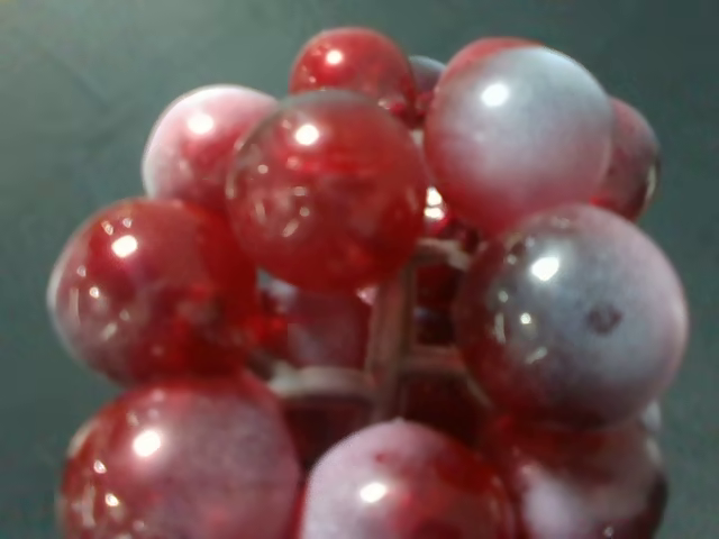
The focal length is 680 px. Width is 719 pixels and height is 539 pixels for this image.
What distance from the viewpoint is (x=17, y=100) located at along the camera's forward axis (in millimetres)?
464

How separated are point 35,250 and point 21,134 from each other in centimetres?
9.6

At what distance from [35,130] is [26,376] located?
0.171m

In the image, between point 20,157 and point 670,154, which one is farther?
point 20,157

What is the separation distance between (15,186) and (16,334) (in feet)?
0.338

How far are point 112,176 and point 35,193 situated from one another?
0.173 feet

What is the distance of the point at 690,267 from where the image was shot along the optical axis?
0.302 m

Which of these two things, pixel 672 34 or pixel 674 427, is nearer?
pixel 674 427

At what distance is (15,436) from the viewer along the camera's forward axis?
349 mm

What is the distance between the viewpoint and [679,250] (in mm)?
307

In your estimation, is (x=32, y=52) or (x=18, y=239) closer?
(x=18, y=239)

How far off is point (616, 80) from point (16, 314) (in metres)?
0.345

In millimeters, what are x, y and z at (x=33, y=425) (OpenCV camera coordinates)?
(-166, 78, 349)

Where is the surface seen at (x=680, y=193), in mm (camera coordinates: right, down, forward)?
(147, -36, 319)

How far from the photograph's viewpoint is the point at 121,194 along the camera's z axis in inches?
15.77

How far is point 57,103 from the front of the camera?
451 mm

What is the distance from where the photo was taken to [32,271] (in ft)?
1.291

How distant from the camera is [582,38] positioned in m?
0.372

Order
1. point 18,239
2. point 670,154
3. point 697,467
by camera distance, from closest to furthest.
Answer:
point 697,467 → point 670,154 → point 18,239

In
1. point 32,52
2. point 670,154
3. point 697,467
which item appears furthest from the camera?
point 32,52

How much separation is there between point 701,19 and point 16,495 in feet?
1.381

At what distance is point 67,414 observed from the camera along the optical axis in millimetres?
346

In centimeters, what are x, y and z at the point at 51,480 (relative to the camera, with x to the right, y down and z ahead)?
(-15.1, 10.2, 33.5)
